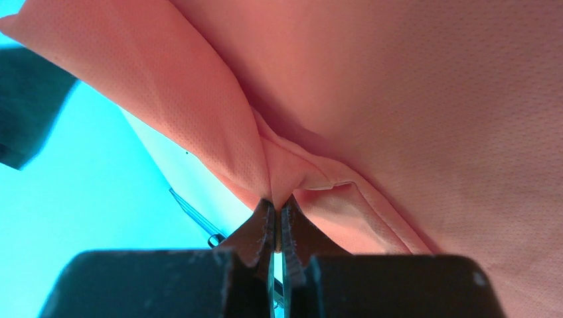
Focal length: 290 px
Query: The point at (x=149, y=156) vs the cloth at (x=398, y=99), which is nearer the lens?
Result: The cloth at (x=398, y=99)
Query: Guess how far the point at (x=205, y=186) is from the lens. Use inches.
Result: 16.0 inches
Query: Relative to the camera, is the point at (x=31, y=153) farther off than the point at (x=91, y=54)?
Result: Yep
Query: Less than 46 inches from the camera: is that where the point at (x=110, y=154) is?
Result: Yep
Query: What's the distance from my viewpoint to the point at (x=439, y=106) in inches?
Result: 3.3 inches
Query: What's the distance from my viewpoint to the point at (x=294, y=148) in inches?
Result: 5.5 inches
